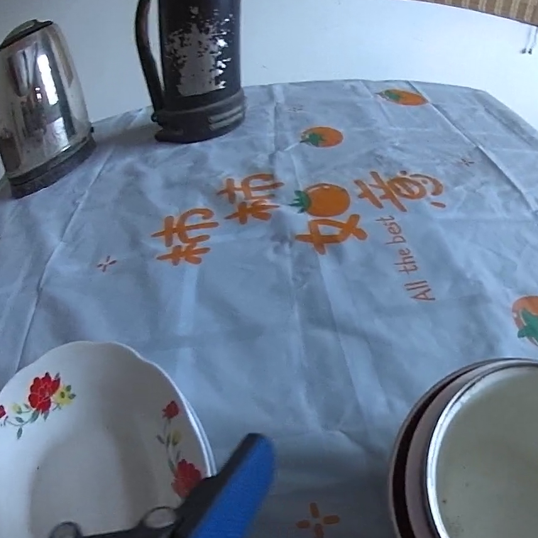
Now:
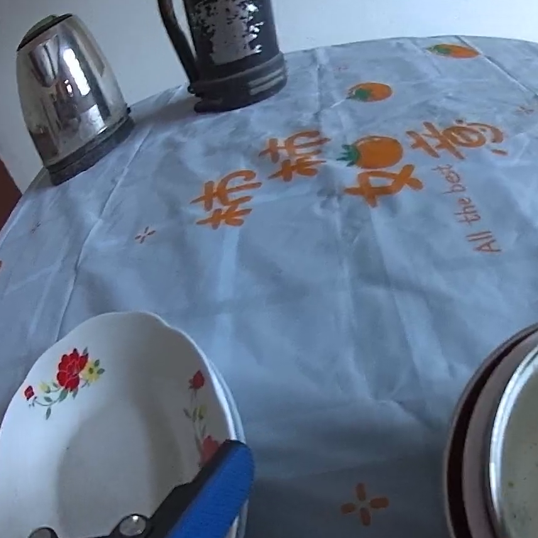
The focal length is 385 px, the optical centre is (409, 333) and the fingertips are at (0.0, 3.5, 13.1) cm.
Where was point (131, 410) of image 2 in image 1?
[103, 435]
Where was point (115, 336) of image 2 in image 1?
[88, 364]
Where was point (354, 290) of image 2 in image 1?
[303, 332]
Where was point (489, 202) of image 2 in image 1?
[427, 253]
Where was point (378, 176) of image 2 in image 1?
[326, 225]
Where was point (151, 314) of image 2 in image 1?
[123, 346]
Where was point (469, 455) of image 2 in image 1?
[410, 476]
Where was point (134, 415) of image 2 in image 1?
[106, 439]
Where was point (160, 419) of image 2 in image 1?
[132, 444]
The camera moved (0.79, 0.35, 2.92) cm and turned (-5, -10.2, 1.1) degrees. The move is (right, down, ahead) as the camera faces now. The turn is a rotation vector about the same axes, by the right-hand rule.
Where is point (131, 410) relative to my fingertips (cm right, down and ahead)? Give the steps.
Match in image 1: (103, 435)
Lens distortion: too large to triangulate
Depth by eye ≈ 16.6 cm
Right of the camera ≈ -15.1 cm
Down from the camera ≈ 4.2 cm
Offset = (right, down, depth) − fingertips = (-15.1, 4.2, 16.6) − (0.0, 3.5, 13.1) = (-15.1, 0.7, 3.5) cm
Is that point where the fingertips would close? no
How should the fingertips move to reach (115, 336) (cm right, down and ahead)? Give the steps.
Match in image 1: (88, 364)
Lens distortion: too large to triangulate
Depth by eye ≈ 16.5 cm
Right of the camera ≈ -16.0 cm
Down from the camera ≈ 0.2 cm
Offset = (right, down, depth) − fingertips = (-16.0, 0.2, 16.5) − (0.0, 3.5, 13.1) = (-16.0, -3.3, 3.4) cm
Is that point where the fingertips would close? no
